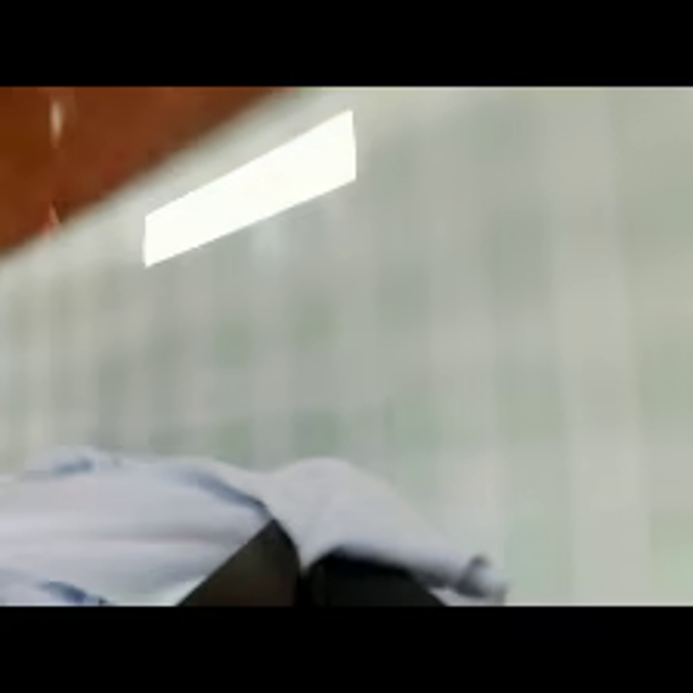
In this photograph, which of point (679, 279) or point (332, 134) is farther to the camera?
point (332, 134)

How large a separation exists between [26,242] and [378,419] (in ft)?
1.552

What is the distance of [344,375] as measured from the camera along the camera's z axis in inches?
18.82

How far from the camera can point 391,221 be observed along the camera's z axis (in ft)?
1.498

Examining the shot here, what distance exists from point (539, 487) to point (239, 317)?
0.257 meters

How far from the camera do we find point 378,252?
1.518 feet

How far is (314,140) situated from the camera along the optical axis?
50.7 cm

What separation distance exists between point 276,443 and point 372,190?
18.9cm

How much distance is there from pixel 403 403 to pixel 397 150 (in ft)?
0.536

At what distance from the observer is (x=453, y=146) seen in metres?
0.430

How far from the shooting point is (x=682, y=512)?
1.139ft

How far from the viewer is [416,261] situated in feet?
1.462

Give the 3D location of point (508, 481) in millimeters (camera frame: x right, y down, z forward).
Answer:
(118, 55, 404)

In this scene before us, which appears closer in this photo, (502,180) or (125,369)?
(502,180)

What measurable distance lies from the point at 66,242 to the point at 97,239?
0.051 meters

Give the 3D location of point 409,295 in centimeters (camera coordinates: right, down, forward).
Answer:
(6.9, -5.7, 44.8)

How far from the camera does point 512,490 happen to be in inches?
15.85

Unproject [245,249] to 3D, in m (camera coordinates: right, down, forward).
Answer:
(-0.042, -0.104, 0.540)

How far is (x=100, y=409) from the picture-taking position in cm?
64.0

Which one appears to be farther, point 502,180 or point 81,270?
point 81,270

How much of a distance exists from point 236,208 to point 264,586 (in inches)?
17.78
